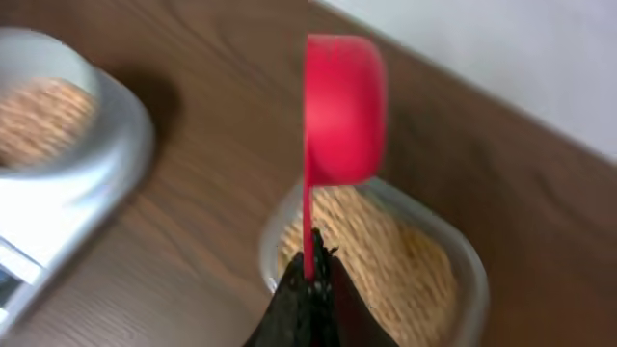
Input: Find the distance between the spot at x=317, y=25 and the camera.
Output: Maybe 15.5 inches.
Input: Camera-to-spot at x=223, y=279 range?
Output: Roughly 11.0 inches from the viewpoint.
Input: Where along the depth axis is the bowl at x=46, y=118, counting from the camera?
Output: 10.2 inches.
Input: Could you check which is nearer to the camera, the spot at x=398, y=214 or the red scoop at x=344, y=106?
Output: That would be the red scoop at x=344, y=106.
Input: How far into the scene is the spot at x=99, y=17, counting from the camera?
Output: 14.1 inches, roughly.
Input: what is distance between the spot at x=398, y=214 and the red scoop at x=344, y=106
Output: I get 6.9 inches.
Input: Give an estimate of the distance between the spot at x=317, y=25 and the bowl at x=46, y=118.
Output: The distance is about 11.9 inches.
